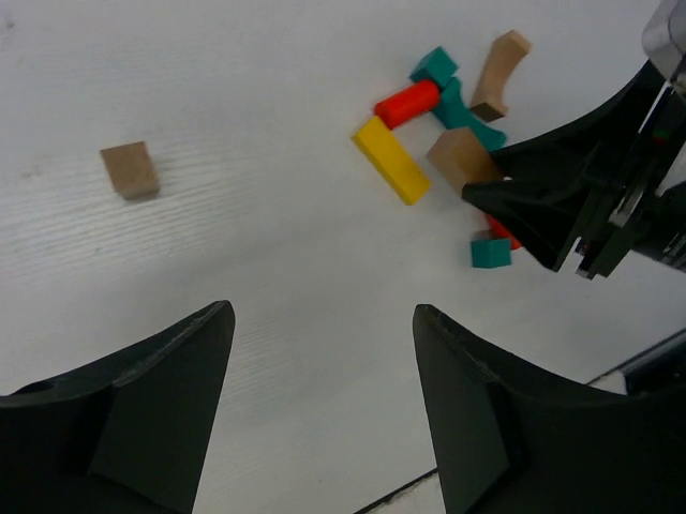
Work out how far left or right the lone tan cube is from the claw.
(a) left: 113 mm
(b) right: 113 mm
(a) left: 113 mm
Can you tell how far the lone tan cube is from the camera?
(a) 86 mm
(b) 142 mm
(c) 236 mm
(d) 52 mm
(c) 236 mm
